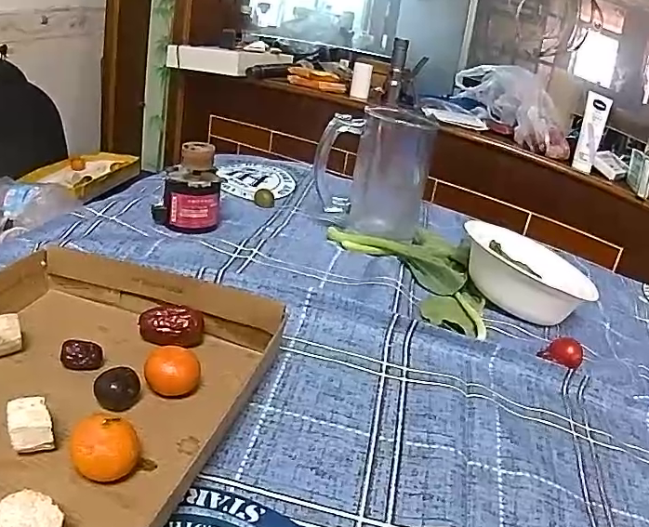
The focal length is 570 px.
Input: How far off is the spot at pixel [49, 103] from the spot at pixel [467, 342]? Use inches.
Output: 52.0 in
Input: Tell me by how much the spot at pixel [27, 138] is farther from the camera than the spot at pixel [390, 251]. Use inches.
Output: 26.6 in
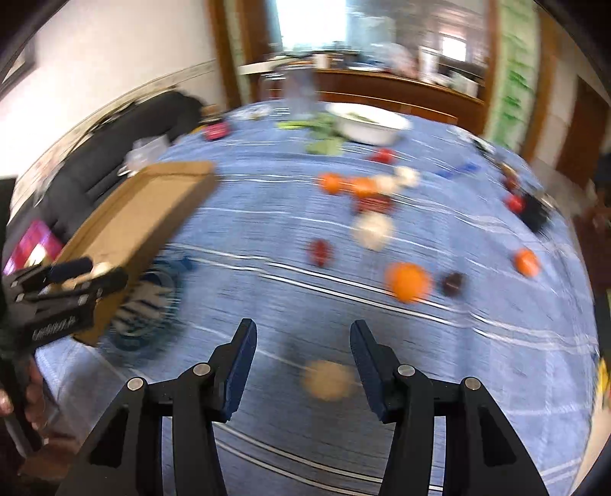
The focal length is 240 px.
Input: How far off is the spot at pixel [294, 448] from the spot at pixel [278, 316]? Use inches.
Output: 4.4 in
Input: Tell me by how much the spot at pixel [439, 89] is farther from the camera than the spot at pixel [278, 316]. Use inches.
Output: 15.6 in
